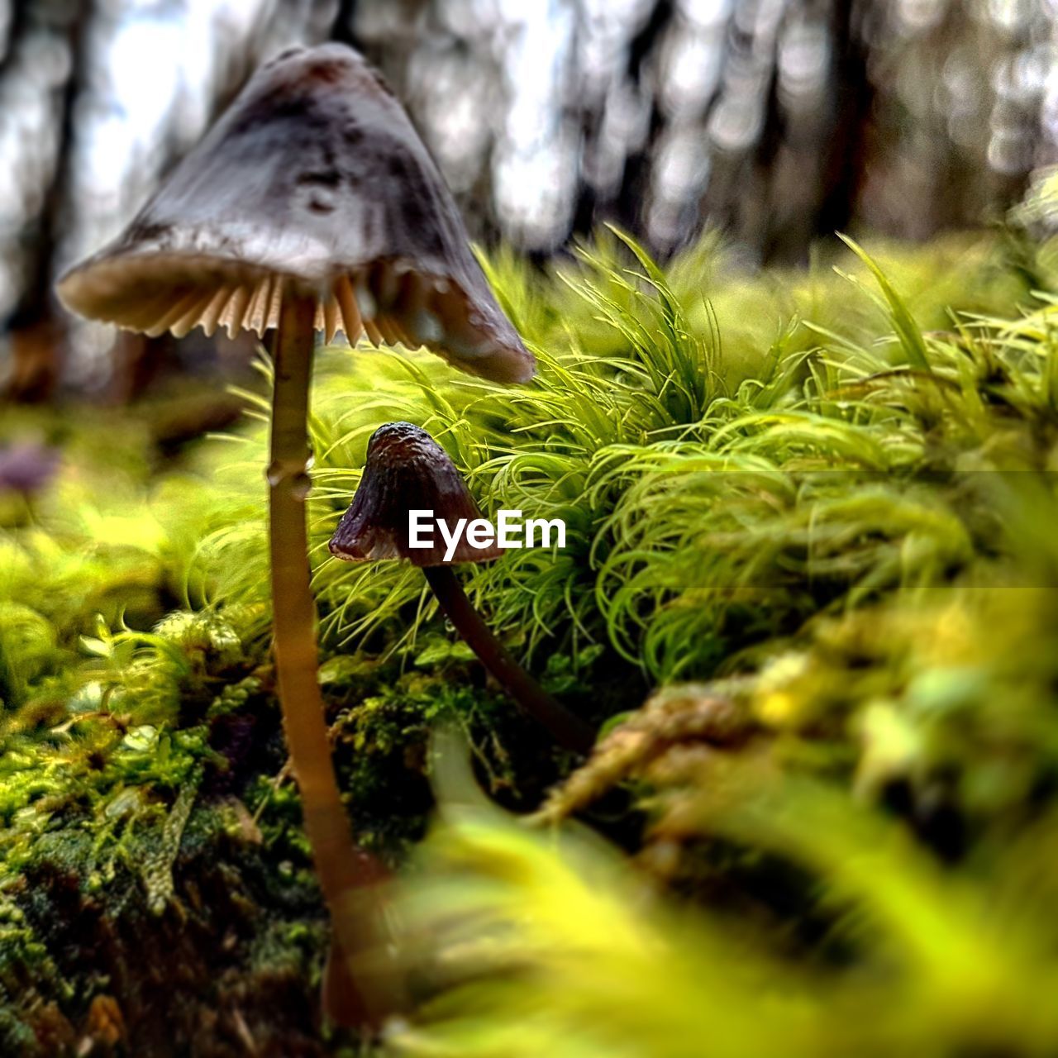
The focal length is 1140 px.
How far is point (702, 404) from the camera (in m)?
0.080
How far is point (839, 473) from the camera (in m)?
0.062
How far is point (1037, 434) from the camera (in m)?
0.058
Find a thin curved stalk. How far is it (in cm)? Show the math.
Pixel: (305, 687)
Edge pixels: (283, 301), (358, 1020)
Span in the image = sqrt((358 - 283)^2 + (1020 - 301)^2) = 723 px
True span: about 3.8 cm
Depth = focal length * true span / span in the image = 1140 * 3.8 / 723 = 6.0 cm
